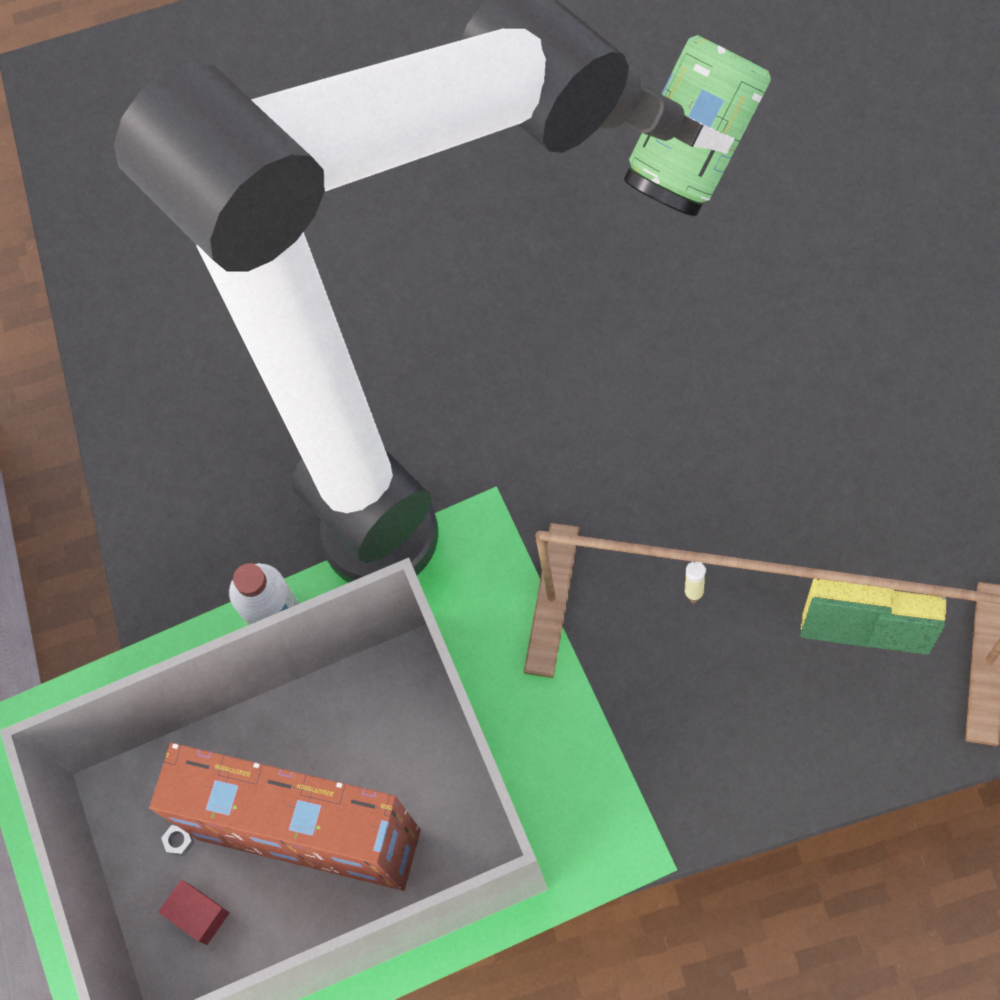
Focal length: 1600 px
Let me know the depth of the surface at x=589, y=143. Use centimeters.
Roughly 182 centimeters

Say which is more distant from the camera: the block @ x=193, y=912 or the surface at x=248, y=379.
The surface at x=248, y=379

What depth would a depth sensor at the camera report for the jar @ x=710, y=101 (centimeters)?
Roughly 146 centimeters

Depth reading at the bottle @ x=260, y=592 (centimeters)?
Roughly 154 centimeters

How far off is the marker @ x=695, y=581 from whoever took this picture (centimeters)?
Roughly 144 centimeters

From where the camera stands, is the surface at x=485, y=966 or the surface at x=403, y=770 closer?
The surface at x=403, y=770

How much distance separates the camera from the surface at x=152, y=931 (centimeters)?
Roughly 153 centimeters

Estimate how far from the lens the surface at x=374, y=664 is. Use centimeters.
Roughly 161 centimeters

